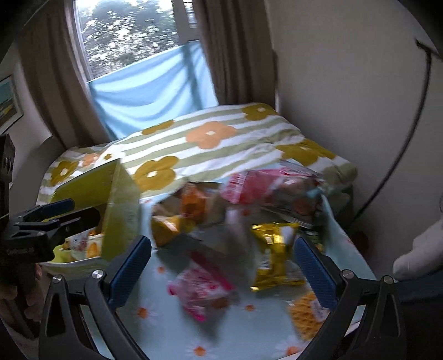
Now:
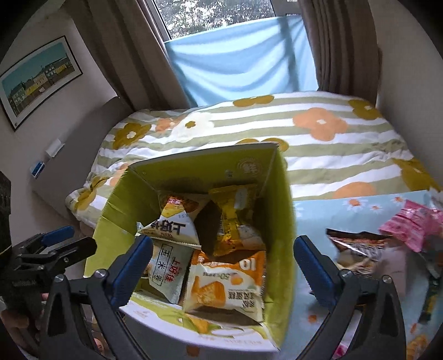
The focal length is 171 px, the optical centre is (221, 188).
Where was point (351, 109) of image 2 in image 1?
[243, 115]
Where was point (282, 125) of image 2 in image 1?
[176, 143]
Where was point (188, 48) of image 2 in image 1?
[106, 85]
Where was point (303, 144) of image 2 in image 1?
[191, 156]
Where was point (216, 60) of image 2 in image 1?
[129, 95]
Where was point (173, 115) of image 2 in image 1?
[97, 150]
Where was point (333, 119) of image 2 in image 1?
[222, 128]
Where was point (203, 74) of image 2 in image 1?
[119, 109]
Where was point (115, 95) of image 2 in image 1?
[50, 135]
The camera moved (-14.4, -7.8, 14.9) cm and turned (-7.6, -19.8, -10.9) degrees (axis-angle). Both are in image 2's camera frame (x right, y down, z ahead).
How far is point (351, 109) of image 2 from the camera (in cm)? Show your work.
Same point in image 1: (243, 115)
Lens distortion: too large to triangulate
Depth ≈ 59.1 cm
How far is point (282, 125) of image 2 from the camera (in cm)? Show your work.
Same point in image 1: (176, 143)
Lens distortion: too large to triangulate
Depth ≈ 65.1 cm
